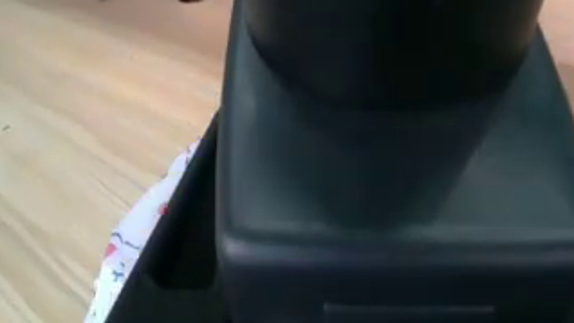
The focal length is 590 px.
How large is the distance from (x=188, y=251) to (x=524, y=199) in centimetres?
4.8

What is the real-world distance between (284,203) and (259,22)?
0.022m

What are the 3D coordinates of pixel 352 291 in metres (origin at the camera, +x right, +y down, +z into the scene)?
(0.007, 0.013, 0.062)

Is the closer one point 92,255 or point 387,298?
point 387,298

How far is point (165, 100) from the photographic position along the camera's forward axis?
0.548 m

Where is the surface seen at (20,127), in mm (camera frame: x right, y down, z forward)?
(-243, -32, 546)

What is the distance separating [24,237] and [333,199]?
0.422m

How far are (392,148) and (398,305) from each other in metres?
0.017

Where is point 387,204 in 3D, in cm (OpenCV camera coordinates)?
(1.0, 0.4, 6.1)

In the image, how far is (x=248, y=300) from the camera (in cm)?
6.4

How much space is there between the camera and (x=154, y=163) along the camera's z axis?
18.79 inches

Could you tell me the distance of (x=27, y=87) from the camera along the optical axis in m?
0.605

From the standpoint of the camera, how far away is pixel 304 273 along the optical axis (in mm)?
60

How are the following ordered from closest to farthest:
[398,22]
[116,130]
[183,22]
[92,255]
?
1. [398,22]
2. [92,255]
3. [116,130]
4. [183,22]

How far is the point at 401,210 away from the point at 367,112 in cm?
1.3

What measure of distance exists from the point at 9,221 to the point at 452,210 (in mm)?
450

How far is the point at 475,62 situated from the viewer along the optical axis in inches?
2.47

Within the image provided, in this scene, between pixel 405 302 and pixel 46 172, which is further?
pixel 46 172

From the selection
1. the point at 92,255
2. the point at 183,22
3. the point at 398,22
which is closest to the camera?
the point at 398,22

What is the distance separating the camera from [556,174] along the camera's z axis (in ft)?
0.204

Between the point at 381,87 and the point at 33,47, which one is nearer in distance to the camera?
the point at 381,87

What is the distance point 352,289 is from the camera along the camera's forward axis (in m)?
0.061

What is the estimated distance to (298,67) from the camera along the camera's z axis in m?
0.066
